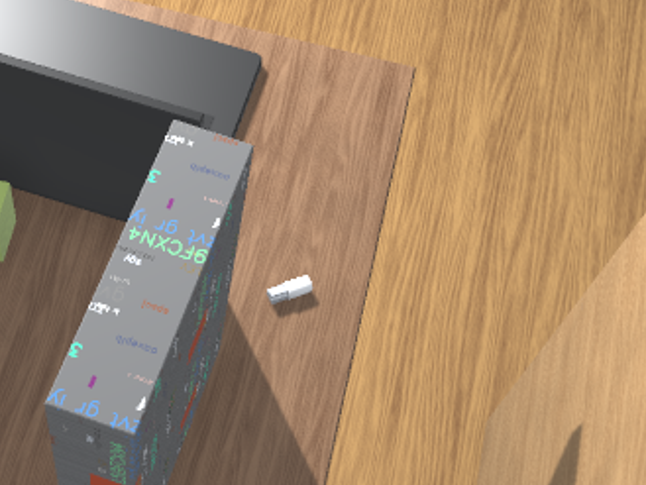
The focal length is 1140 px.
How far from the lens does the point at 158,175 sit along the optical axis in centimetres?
67.4

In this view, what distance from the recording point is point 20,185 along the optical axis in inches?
38.45

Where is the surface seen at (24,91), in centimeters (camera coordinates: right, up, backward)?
(-21.9, 11.2, -83.3)

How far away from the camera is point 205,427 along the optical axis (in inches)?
35.48

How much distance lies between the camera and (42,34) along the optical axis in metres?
1.063

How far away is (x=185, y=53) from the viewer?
107.5 cm

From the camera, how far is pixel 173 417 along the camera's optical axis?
0.754 meters

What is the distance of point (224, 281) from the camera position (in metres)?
0.794

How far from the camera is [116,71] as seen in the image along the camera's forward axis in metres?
1.054

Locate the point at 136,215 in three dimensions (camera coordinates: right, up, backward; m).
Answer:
(-0.108, 0.016, -0.658)

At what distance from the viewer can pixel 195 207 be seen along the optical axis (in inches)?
26.27

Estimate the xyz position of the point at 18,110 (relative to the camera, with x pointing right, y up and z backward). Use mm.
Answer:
(-232, 101, -862)
